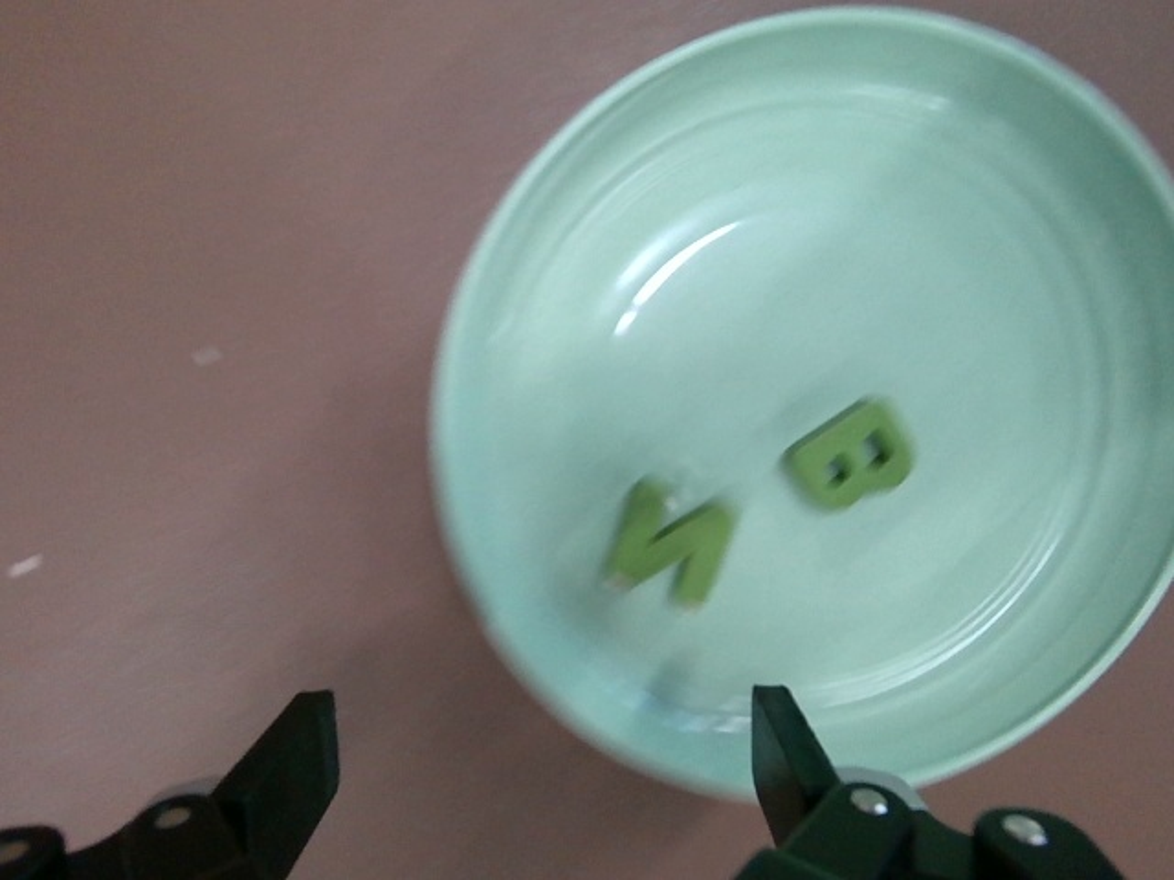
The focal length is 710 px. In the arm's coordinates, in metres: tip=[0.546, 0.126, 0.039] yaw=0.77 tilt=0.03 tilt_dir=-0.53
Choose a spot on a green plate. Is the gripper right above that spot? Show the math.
Green plate: pixel (830, 209)
Spot straight below the gripper: (547, 663)
Offset right in the picture ≈ 0.076 m
Offset up in the picture ≈ 0.116 m
Picture right, in the arm's axes = (cos(yaw), sin(yaw)) = (cos(0.77), sin(0.77)) = (0.718, 0.696)
Picture up, in the arm's axes = (-sin(yaw), cos(yaw)) = (-0.696, 0.718)
Move = offset right × picture right + offset up × picture up = 0.076 × (0.718, 0.696) + 0.116 × (-0.696, 0.718) = (-0.026, 0.136) m
Goal = tip + move = (0.546, 0.126) + (-0.026, 0.136) = (0.520, 0.262) m
Length of the move = √((-0.026)² + 0.136²) = 0.138 m
Lined up (within 0.02 m)? 0.138 ≥ 0.02, so no
